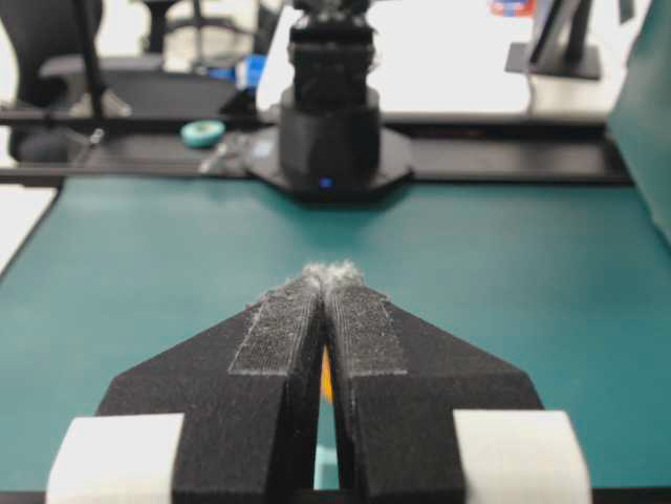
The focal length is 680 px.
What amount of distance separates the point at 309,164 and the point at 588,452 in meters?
0.41

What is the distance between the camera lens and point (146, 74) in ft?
4.92

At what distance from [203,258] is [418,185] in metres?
0.27

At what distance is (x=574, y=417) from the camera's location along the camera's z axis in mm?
505

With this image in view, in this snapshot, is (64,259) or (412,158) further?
(412,158)

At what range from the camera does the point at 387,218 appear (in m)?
0.73

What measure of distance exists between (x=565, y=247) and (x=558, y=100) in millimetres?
359

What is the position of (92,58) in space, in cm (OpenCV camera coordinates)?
(-31.3, -26.6, 89.3)

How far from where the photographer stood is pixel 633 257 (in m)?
0.68

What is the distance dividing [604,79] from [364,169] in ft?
1.71

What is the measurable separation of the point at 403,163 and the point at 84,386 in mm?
425

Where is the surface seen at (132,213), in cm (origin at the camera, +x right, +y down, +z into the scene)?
(-21.2, -5.1, 72.7)

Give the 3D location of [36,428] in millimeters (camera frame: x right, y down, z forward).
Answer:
(-210, 119, 484)

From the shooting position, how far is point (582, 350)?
565 millimetres

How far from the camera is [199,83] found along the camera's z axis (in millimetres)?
1465

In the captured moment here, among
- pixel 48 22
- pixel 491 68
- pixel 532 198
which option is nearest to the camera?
pixel 532 198

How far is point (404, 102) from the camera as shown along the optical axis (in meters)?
0.96

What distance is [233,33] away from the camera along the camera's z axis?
3.04 meters

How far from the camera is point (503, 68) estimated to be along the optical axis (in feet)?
3.64

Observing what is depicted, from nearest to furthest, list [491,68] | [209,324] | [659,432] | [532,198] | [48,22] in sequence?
[659,432] → [209,324] → [532,198] → [491,68] → [48,22]

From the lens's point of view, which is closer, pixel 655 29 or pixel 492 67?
pixel 655 29

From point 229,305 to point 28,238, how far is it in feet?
0.78

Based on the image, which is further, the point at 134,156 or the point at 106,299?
the point at 134,156
